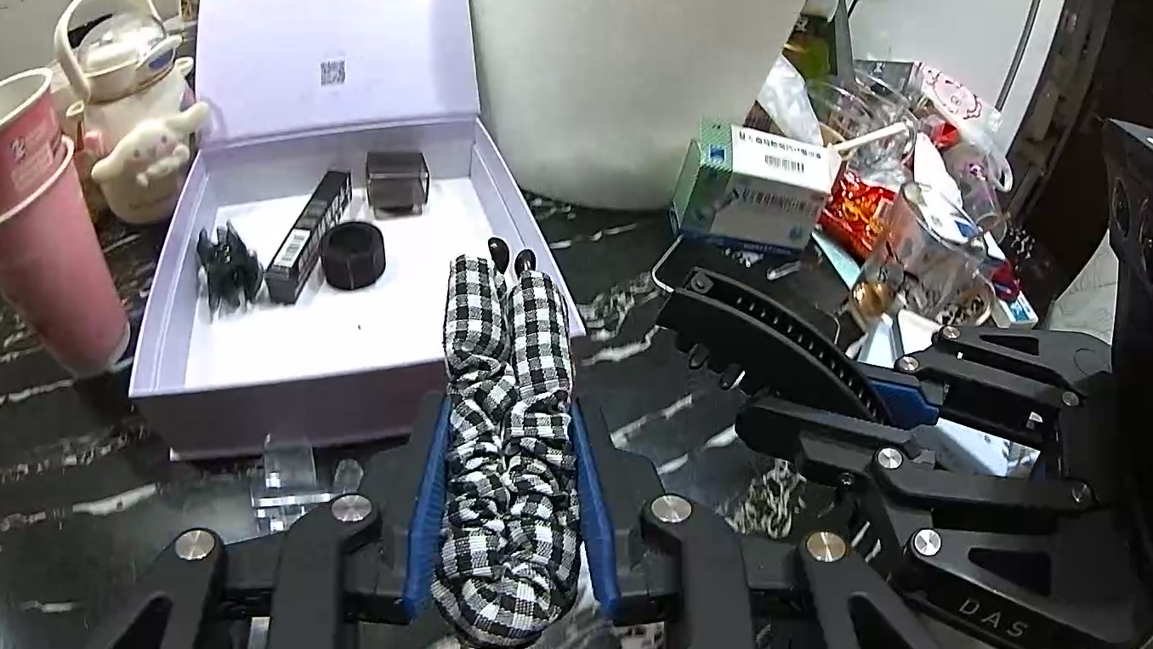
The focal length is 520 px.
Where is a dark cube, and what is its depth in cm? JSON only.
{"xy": [398, 182], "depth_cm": 36.6}
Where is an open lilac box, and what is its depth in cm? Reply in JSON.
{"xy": [304, 406], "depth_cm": 22.2}
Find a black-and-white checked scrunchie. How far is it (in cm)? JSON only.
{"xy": [508, 380], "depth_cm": 11.5}
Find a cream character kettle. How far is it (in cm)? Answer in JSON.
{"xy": [126, 108], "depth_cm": 28.2}
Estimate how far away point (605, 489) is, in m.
0.09
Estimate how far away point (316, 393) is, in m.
0.22
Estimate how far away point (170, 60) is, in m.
0.29
